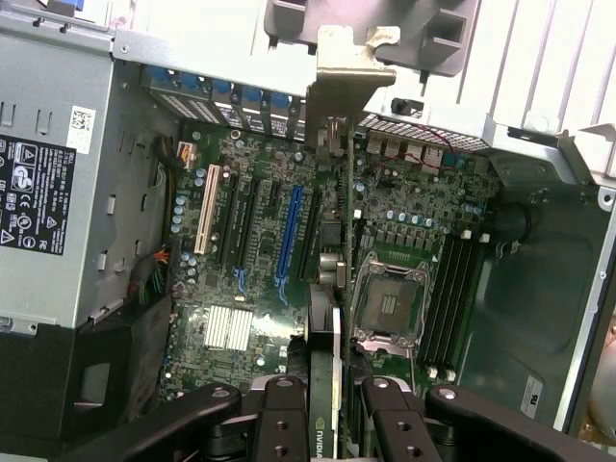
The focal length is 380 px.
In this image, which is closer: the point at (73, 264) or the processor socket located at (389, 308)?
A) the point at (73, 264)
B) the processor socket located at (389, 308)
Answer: A) the point at (73, 264)
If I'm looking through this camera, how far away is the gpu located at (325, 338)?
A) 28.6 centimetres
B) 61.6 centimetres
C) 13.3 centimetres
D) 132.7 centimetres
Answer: C) 13.3 centimetres
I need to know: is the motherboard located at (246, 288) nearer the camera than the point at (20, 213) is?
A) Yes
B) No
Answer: B) No
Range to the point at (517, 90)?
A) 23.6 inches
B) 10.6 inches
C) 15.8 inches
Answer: C) 15.8 inches
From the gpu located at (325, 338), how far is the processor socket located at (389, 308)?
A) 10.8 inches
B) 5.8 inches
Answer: A) 10.8 inches
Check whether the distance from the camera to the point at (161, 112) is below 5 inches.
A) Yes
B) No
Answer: B) No
